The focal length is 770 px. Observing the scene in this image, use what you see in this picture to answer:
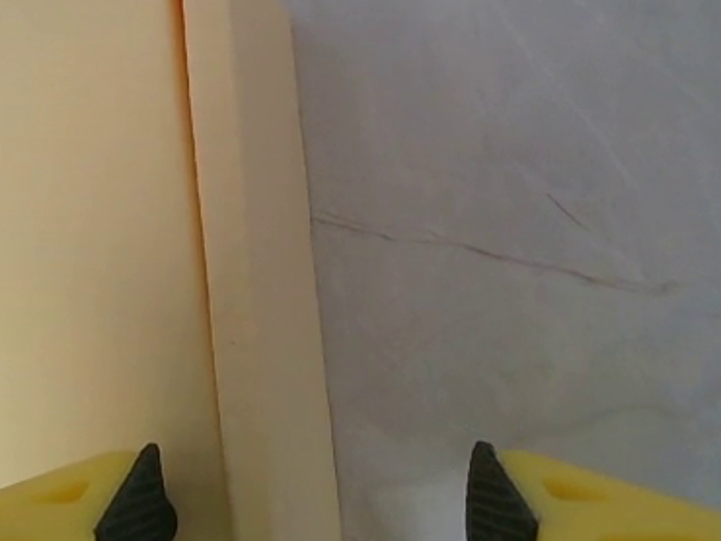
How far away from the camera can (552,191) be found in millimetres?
121

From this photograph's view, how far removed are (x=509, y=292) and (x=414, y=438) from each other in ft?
0.09

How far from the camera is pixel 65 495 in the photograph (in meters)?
0.08

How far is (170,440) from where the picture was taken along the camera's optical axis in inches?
3.67

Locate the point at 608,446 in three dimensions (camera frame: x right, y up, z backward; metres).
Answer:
(0.038, -0.027, -0.123)

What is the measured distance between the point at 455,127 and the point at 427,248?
0.02 metres

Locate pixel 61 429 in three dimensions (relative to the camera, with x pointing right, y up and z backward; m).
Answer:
(-0.038, -0.020, -0.096)

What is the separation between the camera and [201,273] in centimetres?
9.0

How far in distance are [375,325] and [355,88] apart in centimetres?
4.0

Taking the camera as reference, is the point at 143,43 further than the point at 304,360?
No

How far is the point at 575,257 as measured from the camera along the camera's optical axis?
121 millimetres

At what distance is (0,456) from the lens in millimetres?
99

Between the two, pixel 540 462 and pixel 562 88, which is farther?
pixel 562 88

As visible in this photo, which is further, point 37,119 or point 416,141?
point 416,141

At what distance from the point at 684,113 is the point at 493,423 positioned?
5.6 centimetres

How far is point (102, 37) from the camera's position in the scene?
89mm

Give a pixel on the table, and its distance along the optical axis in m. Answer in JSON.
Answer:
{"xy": [626, 26], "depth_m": 0.117}

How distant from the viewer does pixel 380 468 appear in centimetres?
13.0
